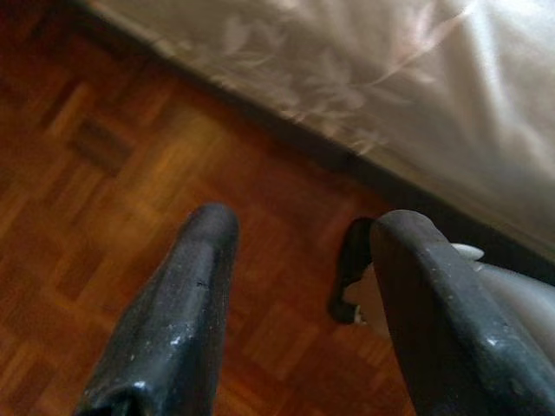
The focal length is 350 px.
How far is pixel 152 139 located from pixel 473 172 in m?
0.612

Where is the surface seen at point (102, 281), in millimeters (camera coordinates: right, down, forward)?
(-356, 152, 719)

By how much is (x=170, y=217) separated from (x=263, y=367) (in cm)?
35.2

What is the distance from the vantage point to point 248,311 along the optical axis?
0.696 m

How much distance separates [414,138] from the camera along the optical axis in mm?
277

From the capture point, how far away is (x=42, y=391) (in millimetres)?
732

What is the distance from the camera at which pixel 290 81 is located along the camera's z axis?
294 mm

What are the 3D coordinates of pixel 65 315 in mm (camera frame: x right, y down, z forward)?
(-437, 226, 727)

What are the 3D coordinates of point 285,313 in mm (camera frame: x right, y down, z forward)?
(20, 209, 689)

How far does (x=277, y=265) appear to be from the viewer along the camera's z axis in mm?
691

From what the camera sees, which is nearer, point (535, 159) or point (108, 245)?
point (535, 159)

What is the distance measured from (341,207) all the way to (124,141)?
462 millimetres

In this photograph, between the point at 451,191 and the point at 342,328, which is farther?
the point at 342,328

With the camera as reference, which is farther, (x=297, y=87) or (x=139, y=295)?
(x=297, y=87)

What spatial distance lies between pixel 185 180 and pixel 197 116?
0.430 ft

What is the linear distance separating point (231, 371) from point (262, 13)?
64.9cm

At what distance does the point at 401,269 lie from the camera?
8.2cm

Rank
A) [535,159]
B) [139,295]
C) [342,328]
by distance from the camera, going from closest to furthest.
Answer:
[139,295]
[535,159]
[342,328]

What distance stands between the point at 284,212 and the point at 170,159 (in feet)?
0.841

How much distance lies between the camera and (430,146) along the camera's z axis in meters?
0.275

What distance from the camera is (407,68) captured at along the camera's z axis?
0.833 feet

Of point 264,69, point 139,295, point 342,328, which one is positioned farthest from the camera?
point 342,328

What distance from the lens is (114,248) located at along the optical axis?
0.719m
